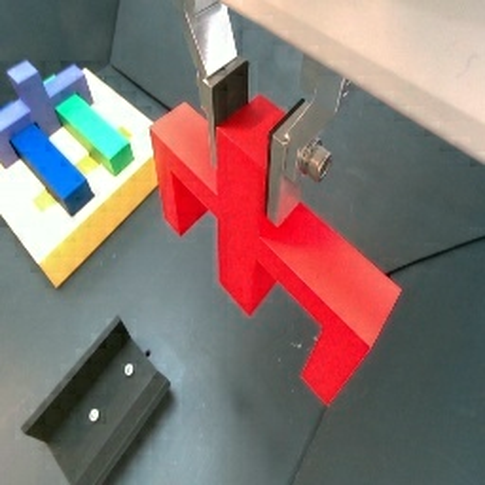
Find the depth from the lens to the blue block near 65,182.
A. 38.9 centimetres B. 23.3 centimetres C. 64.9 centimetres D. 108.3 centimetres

A

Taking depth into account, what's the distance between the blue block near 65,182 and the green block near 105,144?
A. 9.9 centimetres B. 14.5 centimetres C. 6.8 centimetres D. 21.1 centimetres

C

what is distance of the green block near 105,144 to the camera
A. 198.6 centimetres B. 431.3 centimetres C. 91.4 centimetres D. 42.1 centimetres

D

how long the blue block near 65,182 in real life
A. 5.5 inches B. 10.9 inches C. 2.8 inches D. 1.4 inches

A

